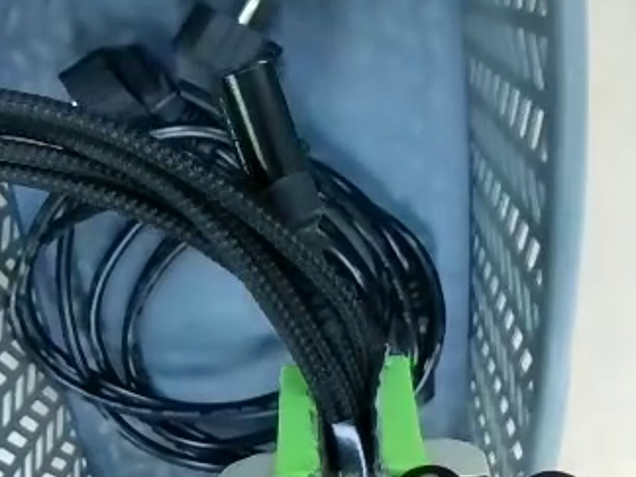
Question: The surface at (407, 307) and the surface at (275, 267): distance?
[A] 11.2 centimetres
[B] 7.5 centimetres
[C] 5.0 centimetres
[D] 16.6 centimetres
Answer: D

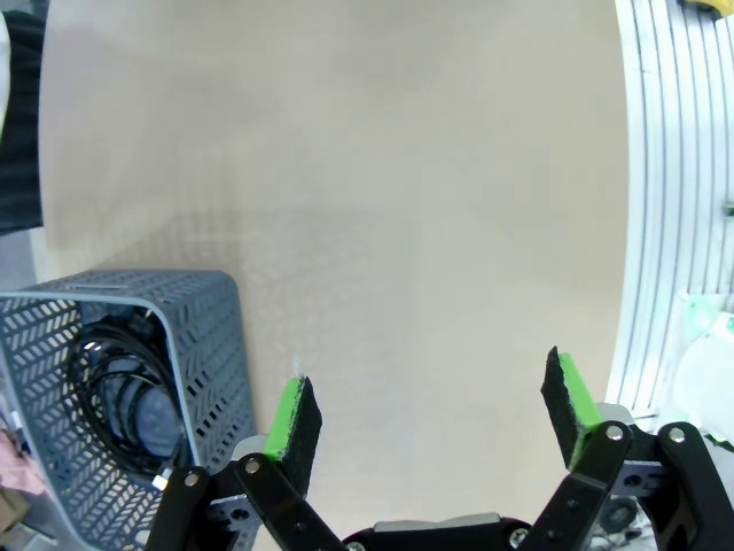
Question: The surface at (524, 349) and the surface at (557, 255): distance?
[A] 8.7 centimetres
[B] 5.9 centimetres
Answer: A

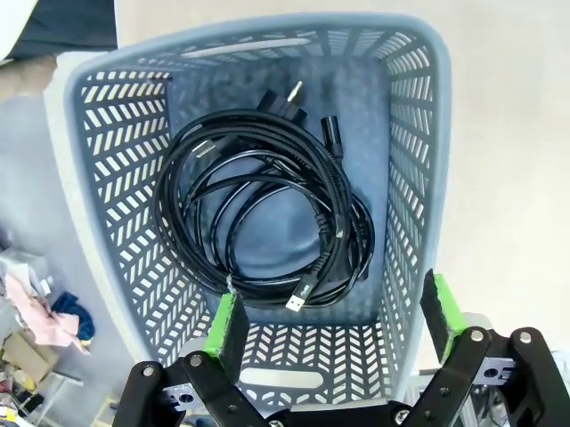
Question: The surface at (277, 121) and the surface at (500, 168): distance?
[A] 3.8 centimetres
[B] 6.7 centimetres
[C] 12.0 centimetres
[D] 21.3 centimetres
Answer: D

